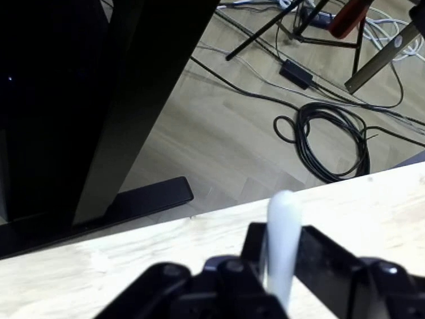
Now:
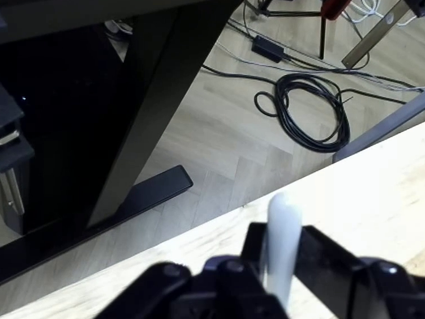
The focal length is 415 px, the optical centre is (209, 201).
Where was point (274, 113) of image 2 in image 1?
[292, 139]
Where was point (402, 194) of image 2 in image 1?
[384, 234]
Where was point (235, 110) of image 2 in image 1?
[251, 130]
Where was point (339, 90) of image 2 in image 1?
[365, 126]
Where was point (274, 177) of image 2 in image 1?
hidden
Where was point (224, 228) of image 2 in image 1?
[163, 238]
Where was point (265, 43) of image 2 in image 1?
[294, 68]
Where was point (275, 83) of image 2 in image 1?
[298, 109]
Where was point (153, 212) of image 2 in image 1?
[147, 220]
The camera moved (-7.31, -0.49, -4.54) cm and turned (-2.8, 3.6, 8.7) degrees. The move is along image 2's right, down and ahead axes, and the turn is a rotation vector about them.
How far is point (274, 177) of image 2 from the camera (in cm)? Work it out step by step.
In image 1: hidden, so can't triangulate
Depth by eye ≈ 134.5 cm
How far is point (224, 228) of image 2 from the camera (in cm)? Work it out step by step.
In image 1: (163, 238)
Lens distortion: small
With the camera's turn undone = (163, 238) rotated by (2.8, -3.6, -8.7) degrees = (141, 226)
Shift in x = 141 − 224 = -83 px
Pixels from centre = 141 − 209 = -68 px
Depth = (focal length × move right − pixels from centre × move ahead) ÷ shift = (415 × (-7.31) − (-68) × (-4.54)) ÷ (-83) = (-3033.65 − 308.72) ÷ (-83) = -3342.37 ÷ (-83) = 40.3 cm
